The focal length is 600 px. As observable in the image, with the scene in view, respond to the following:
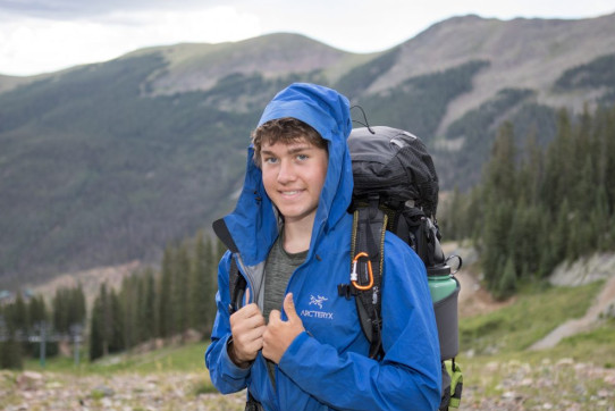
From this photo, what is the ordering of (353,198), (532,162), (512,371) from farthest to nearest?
(532,162), (512,371), (353,198)

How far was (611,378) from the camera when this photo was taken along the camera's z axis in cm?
1198

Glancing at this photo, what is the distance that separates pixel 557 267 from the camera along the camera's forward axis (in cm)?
6119

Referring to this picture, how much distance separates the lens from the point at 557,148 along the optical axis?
250 ft

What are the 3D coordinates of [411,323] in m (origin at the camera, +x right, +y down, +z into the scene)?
(0.51, 0.58, 2.93)

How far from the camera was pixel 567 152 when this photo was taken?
244 ft

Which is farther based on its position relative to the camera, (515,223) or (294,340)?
(515,223)

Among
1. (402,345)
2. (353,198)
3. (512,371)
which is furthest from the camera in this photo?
(512,371)

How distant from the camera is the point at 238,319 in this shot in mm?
3162

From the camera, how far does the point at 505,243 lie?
218 feet

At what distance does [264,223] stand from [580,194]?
2871 inches

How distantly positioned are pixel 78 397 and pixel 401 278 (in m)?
9.43

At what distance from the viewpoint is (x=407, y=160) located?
3473 millimetres

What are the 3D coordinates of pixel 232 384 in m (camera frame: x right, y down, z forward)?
(-0.44, 1.04, 3.50)

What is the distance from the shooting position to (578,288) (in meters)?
51.3

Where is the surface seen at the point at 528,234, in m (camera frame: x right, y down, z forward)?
(24.38, 3.19, 65.56)

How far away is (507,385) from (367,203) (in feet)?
34.5

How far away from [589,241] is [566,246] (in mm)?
3867

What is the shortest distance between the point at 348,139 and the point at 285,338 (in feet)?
4.30

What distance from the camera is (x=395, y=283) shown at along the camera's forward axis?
299 centimetres

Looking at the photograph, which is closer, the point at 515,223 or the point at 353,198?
the point at 353,198

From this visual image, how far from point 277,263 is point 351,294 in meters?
0.58
